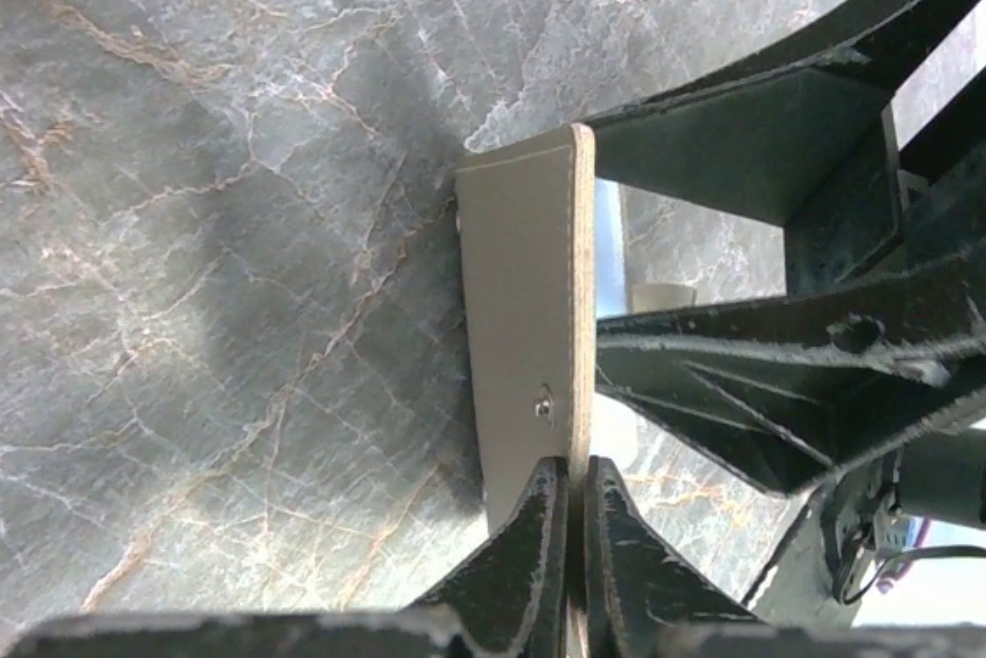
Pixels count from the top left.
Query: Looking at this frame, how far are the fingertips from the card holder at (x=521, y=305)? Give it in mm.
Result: 43 millimetres
